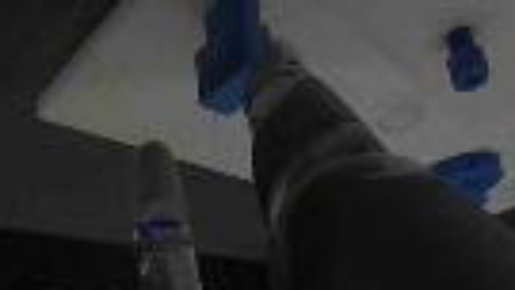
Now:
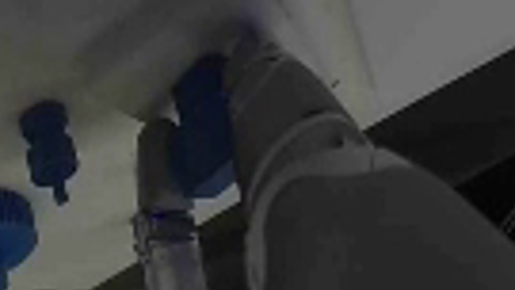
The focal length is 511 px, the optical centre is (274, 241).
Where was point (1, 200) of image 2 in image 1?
[497, 156]
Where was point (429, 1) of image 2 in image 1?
out of view
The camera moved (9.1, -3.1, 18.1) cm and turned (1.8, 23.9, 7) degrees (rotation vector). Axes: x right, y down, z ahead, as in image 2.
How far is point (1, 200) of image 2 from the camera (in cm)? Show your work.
Same point in image 1: (497, 156)
Lens distortion: too large to triangulate
Estimated depth: about 15.6 cm
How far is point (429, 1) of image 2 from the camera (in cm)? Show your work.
Same point in image 1: out of view, so can't triangulate
Estimated depth: about 15.7 cm
